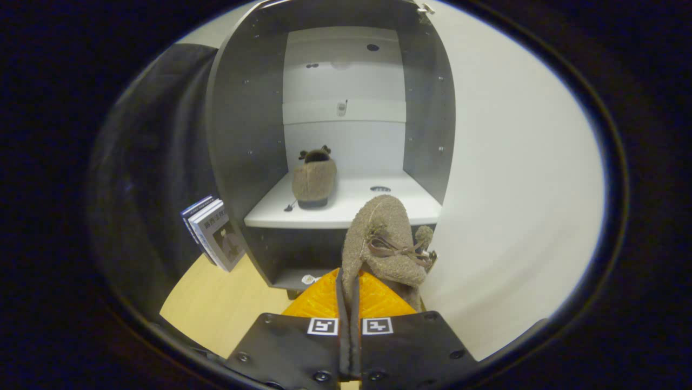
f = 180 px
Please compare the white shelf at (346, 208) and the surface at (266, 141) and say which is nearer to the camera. the white shelf at (346, 208)
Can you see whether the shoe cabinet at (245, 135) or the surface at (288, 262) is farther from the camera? the surface at (288, 262)
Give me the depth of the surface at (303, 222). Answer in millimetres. roughly 248 mm
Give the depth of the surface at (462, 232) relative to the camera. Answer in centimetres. roughly 20.8 cm
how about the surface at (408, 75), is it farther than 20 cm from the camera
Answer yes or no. yes
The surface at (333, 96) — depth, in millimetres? roughly 389 mm
